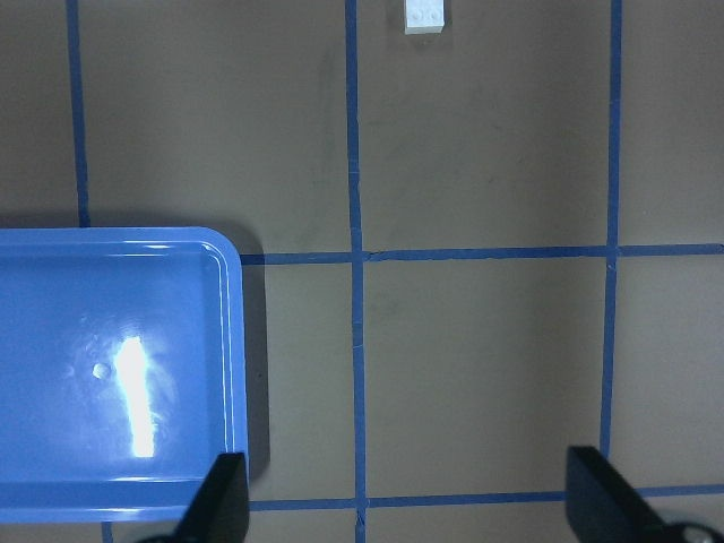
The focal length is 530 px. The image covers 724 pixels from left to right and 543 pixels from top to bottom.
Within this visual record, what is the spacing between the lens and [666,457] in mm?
514

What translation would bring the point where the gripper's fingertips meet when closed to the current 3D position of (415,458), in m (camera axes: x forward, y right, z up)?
(0.347, 0.038, -0.123)

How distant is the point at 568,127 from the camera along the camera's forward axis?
477mm

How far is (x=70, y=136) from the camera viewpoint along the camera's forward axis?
468mm

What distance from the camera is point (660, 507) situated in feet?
1.703

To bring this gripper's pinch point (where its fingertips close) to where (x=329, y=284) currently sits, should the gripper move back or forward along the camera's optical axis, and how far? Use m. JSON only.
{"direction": "forward", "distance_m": 0.327}

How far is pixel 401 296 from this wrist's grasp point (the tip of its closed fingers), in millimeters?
332

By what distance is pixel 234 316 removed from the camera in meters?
0.458

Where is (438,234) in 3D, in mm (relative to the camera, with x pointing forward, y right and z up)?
(485, 68, 34)

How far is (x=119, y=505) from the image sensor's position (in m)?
0.480

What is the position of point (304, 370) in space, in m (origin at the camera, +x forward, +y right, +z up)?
(0.495, -0.056, -0.093)

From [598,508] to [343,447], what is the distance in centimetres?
40.3

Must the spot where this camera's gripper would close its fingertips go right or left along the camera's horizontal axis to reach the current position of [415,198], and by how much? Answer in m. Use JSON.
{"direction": "right", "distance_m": 0.035}

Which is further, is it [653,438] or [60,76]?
[653,438]

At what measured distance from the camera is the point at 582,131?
47.8 cm

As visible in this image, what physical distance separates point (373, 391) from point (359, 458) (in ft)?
0.221

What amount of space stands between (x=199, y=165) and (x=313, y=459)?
295mm

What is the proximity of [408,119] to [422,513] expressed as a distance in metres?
0.375

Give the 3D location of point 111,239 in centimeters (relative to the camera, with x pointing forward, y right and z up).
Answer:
(44.8, -21.5, 2.8)

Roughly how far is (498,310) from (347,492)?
0.227 m

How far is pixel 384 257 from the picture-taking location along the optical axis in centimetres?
48.6

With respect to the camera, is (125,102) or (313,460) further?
(313,460)

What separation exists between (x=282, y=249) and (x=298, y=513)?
0.840 ft

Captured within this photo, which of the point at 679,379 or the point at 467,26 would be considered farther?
the point at 679,379

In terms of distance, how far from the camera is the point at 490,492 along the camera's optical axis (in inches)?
20.17
